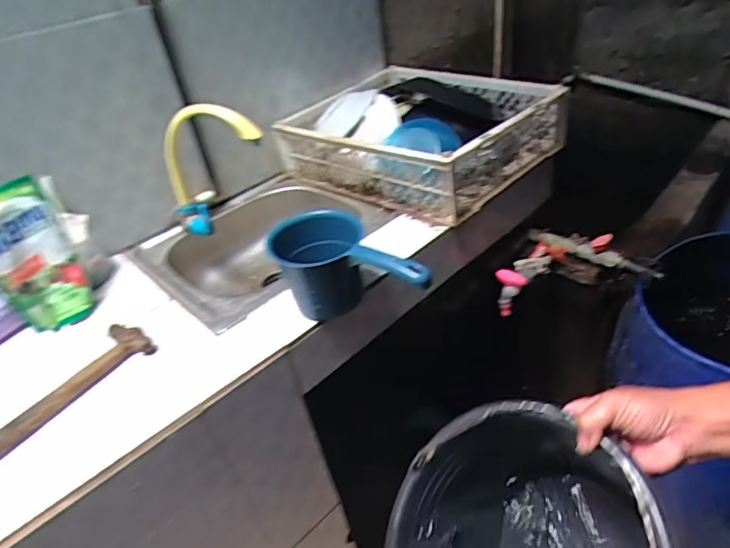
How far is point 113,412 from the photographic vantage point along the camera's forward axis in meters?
0.717

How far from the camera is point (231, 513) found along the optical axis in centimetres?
81.5

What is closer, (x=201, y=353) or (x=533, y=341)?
(x=201, y=353)

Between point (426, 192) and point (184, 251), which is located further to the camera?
point (184, 251)

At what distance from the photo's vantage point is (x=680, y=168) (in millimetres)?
1490

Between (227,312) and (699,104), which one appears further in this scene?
(699,104)

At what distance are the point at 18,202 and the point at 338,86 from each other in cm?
75.0

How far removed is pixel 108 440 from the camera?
2.252ft

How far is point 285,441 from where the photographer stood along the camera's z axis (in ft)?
2.694

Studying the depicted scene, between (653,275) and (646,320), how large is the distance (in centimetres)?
12.3

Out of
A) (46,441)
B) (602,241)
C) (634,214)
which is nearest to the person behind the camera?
(46,441)

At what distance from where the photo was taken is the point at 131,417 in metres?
0.715

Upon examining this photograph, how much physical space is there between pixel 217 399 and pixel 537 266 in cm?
65.9

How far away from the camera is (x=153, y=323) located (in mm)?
816

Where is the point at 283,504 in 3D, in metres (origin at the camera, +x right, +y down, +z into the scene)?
(-0.134, 0.385, 0.870)

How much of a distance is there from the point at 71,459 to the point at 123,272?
1.269ft

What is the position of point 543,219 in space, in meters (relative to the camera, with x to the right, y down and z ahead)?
(0.394, -0.121, 1.122)

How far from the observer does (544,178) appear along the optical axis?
1.063m

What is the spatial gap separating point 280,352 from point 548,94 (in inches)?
27.74

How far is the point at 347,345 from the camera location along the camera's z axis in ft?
2.752

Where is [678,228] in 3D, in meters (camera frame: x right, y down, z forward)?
(0.823, -0.119, 1.316)

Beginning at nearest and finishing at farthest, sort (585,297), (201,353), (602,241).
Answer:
(201,353) → (602,241) → (585,297)

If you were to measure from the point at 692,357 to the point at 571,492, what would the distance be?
333 millimetres
